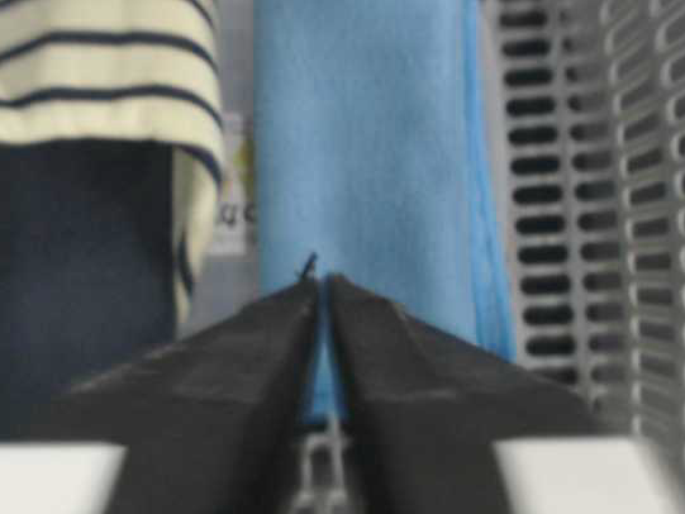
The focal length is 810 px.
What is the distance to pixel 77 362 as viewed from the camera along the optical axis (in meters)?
0.29

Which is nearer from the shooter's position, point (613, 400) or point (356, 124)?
point (356, 124)

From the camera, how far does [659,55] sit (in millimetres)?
316

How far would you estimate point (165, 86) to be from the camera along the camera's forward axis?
0.23 meters

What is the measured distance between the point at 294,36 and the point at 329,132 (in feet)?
0.10

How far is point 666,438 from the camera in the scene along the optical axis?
331mm

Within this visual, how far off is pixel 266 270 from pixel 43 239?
94 mm

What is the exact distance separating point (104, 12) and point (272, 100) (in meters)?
0.06

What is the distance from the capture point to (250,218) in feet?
0.93

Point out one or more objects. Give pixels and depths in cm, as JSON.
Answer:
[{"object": "slipper", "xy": [76, 112], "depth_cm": 22.8}, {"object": "cloth", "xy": [361, 148], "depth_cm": 25.1}]

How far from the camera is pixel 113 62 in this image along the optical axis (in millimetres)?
229

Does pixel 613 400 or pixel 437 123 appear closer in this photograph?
pixel 437 123

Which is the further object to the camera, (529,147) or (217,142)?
(529,147)

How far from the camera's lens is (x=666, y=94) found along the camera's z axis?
1.031 ft

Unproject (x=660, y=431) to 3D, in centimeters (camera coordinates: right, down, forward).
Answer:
(13.3, 7.3, 33.6)

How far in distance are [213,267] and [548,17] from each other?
19.9cm

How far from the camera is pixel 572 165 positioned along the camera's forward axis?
1.224 feet

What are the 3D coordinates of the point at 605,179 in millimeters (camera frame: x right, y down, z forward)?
(119, -35, 365)
